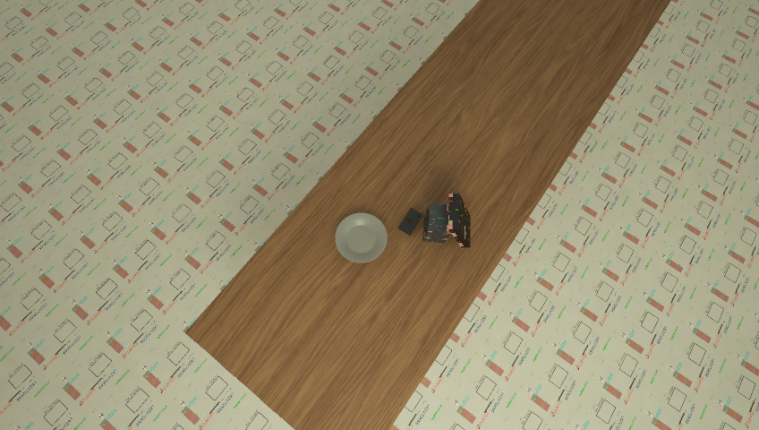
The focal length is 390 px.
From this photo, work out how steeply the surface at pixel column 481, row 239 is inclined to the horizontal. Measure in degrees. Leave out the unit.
0
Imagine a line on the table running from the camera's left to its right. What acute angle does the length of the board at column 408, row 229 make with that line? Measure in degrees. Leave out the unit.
58
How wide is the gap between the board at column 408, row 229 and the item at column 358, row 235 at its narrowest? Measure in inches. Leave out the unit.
1.5
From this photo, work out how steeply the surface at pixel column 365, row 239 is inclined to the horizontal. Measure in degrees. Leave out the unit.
0
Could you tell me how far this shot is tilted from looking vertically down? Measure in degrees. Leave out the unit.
19
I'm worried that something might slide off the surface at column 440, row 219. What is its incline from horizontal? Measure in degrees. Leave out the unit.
0
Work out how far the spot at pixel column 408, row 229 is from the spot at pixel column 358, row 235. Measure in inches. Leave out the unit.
5.6
